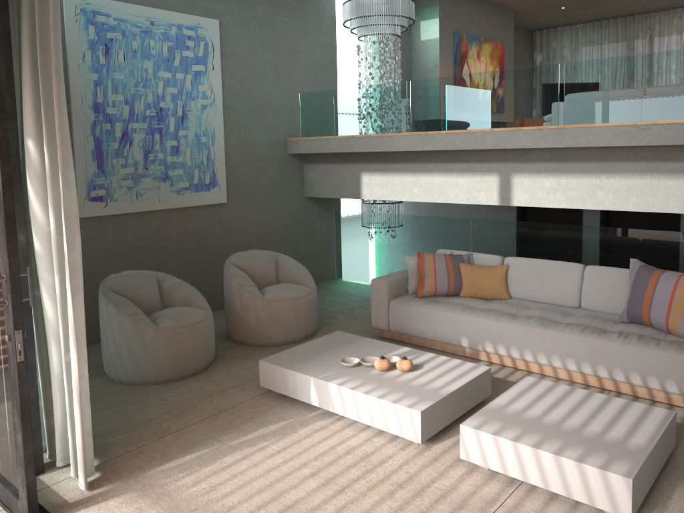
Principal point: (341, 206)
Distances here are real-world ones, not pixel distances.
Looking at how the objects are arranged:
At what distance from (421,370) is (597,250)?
275 centimetres

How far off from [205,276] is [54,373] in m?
3.28

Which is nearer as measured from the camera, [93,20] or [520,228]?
[93,20]

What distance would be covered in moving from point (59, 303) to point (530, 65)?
11844 millimetres

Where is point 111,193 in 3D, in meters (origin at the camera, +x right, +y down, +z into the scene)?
(-2.23, -0.13, 5.73)

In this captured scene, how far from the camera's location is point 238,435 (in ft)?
12.4

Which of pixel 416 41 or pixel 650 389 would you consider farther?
pixel 416 41

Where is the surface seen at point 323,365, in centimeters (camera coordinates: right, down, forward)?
(-13, 115, 428)

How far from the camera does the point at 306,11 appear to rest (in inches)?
302

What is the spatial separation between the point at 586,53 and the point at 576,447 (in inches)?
427

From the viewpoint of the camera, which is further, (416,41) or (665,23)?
(665,23)

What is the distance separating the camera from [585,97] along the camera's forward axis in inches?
207

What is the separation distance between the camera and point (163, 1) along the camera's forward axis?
6.10 metres

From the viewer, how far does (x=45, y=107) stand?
3.10 m

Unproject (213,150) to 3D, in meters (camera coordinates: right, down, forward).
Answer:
(-1.44, -0.63, 6.62)

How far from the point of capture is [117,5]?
18.7ft

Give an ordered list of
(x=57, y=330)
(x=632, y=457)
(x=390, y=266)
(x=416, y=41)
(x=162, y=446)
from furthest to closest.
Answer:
(x=416, y=41) > (x=390, y=266) > (x=162, y=446) > (x=57, y=330) > (x=632, y=457)

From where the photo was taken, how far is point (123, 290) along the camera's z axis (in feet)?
16.2

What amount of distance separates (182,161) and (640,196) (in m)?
4.48

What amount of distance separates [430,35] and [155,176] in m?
5.16

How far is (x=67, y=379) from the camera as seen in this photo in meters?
3.24

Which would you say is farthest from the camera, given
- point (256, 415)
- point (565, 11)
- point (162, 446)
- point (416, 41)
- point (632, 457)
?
point (565, 11)

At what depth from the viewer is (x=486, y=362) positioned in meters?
4.94
